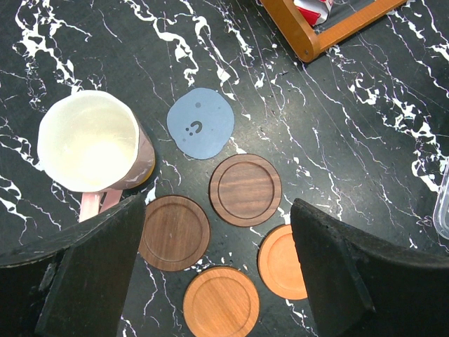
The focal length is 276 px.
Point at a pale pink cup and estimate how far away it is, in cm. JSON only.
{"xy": [95, 144], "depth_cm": 25.7}
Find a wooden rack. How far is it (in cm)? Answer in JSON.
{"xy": [309, 39], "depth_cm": 32.1}
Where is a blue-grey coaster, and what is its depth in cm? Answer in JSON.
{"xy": [201, 123], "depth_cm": 34.3}
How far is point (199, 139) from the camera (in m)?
0.34
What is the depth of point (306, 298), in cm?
33.5
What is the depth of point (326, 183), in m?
0.35
